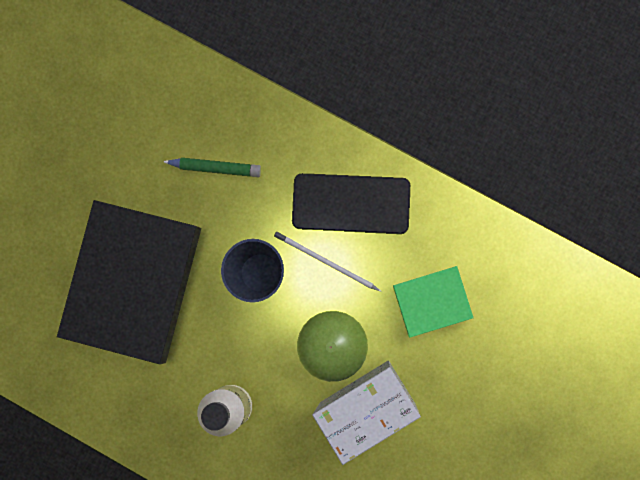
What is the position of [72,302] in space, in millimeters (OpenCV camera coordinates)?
(-295, 75, 1229)

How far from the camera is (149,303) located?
1.223m

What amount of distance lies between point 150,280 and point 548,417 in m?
0.500

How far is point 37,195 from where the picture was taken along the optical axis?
50.30 inches

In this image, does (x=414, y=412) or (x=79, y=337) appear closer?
(x=414, y=412)

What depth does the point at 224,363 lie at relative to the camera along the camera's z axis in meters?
1.250

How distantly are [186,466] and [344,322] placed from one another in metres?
0.268

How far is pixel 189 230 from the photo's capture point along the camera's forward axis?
4.025 feet

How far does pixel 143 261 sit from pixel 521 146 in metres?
1.070

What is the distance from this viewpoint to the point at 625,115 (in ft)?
6.787

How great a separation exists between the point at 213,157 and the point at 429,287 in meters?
0.310

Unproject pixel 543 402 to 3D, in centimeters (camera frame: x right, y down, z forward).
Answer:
(26.6, 19.3, 122.6)

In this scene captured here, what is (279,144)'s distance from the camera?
1.265 metres

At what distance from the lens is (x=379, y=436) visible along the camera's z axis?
1081mm

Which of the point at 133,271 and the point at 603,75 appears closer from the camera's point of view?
the point at 133,271

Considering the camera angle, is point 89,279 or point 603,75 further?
point 603,75

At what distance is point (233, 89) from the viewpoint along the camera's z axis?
4.177 feet
